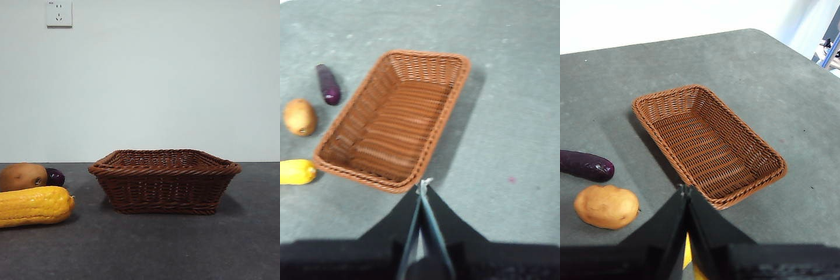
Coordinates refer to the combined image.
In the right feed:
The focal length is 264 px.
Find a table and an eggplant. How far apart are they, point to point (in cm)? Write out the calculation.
Table: at (566, 93), depth ≈ 62.9 cm
Eggplant: at (568, 163), depth ≈ 44.8 cm
Offset in the image plane ≈ 17.3 cm
Depth offset = 62.9 - 44.8 = 18.1 cm
Total distance = √(offset in the image plane² + depth offset²) = √(17.3² + 18.1²) = 25.0 cm
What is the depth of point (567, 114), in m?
0.581
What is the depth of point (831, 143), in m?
0.667
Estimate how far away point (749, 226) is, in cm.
45.8
